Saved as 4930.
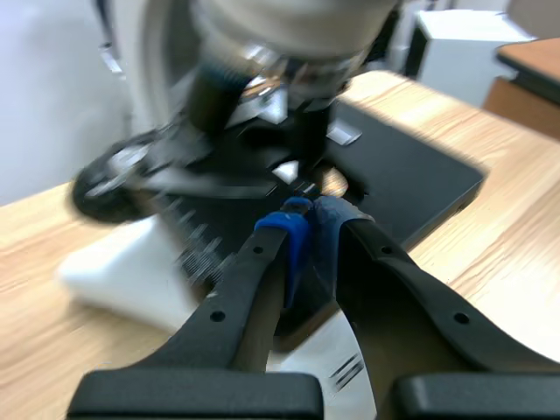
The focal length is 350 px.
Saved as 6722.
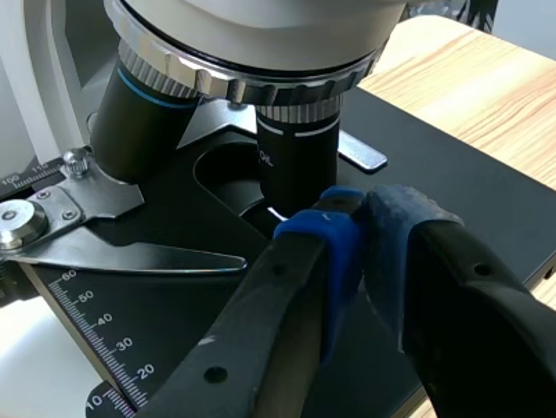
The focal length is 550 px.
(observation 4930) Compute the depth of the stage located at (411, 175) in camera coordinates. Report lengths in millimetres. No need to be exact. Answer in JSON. {"value_mm": 162}
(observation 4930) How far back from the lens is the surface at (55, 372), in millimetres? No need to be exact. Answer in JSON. {"value_mm": 275}
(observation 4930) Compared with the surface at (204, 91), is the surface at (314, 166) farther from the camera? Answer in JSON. {"value": true}
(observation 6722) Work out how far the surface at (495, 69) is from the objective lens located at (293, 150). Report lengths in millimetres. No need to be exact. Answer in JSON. {"value_mm": 526}
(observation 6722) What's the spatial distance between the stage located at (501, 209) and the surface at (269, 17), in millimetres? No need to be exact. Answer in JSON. {"value_mm": 101}
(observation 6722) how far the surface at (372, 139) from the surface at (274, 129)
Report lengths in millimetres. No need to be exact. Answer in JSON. {"value_mm": 58}
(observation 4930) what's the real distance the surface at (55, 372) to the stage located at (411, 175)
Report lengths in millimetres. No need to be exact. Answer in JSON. {"value_mm": 306}
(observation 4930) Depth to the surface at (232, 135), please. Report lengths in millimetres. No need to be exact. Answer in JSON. {"value_mm": 182}
